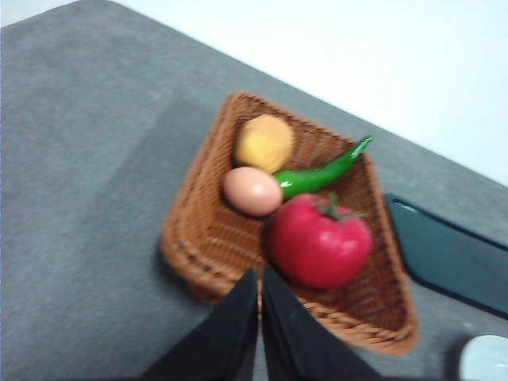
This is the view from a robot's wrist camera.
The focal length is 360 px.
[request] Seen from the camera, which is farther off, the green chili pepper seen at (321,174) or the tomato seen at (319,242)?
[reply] the green chili pepper
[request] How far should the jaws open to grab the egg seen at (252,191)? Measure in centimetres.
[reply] 5.7cm
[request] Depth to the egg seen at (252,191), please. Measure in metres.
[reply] 0.330m
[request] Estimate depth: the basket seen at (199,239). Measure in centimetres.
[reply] 30.2cm
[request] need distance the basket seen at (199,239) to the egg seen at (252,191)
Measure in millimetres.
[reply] 65mm
